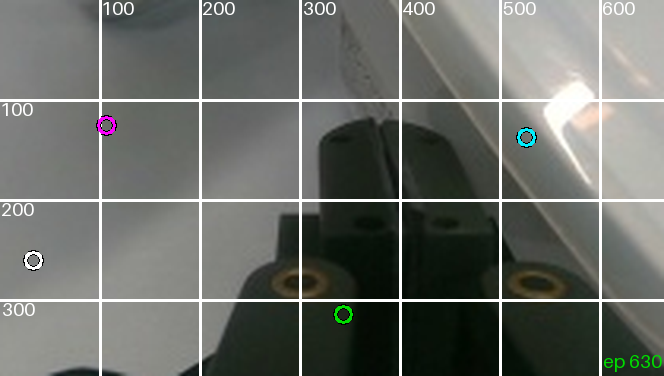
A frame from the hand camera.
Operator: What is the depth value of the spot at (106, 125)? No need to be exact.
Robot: Approximately 14 cm.
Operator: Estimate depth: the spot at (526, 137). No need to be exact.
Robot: Depth: 9 cm.
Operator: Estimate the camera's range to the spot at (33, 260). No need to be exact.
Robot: About 13 cm.
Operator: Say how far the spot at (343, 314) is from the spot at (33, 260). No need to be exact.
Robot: Best guess: 8 cm.
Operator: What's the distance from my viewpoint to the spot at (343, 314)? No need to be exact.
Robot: I'd say 7 cm.
